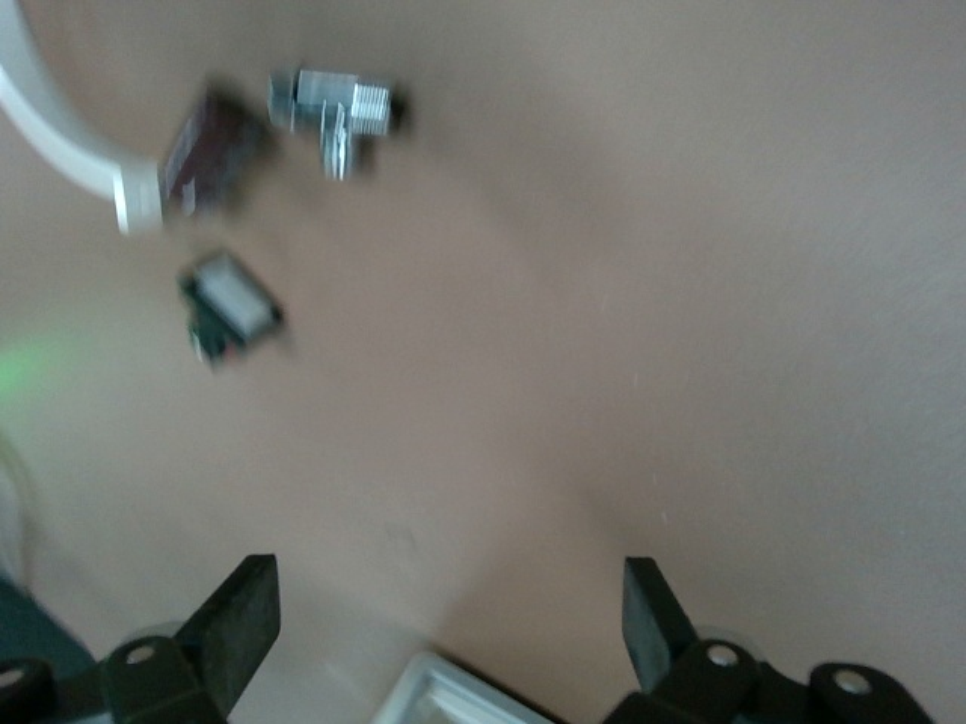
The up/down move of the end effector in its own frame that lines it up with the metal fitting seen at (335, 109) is 16.6 cm up.
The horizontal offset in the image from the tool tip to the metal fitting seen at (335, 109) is 5.5 cm left.
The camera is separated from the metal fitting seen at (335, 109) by 25.0 cm.
